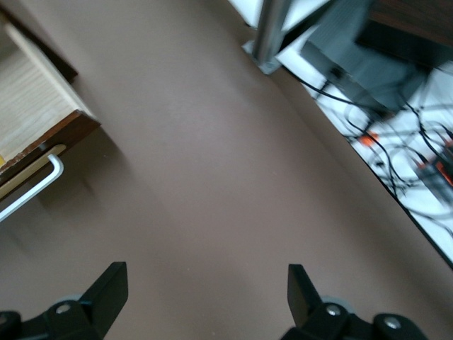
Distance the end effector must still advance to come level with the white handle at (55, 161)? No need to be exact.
25 cm
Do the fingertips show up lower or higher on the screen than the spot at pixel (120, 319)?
higher
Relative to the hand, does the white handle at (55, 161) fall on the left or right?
left
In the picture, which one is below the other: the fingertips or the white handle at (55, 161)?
the fingertips
